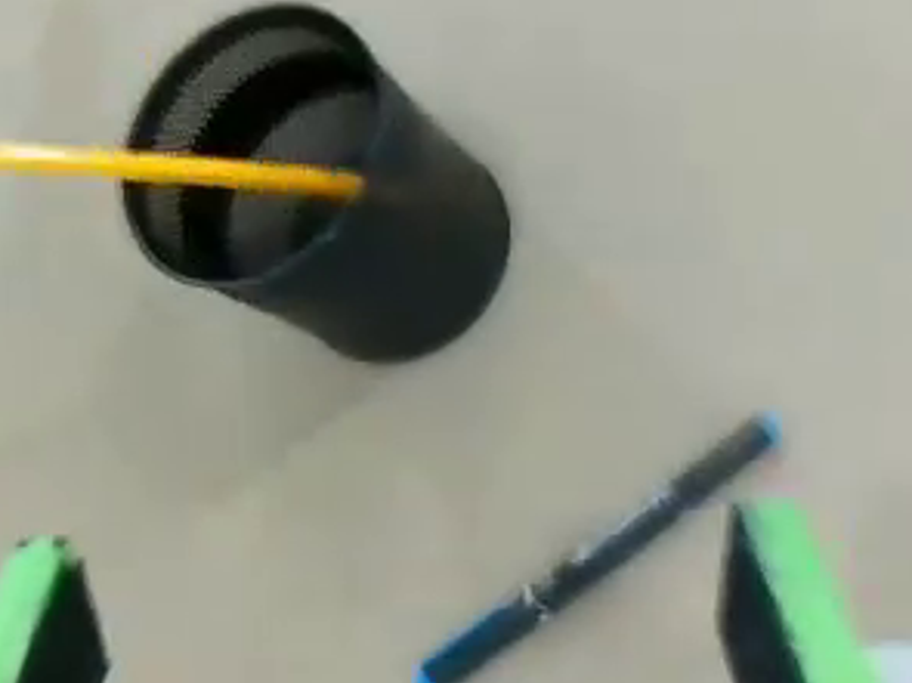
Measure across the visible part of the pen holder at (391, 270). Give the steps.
Actual size: about 12.0 cm
Edge pixels: (170, 64), (447, 342)
Apparent size = sqrt((447 - 170)^2 + (342 - 64)^2) = 392 px
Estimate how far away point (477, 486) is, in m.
0.342
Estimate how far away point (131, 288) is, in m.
0.416
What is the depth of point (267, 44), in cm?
31.2
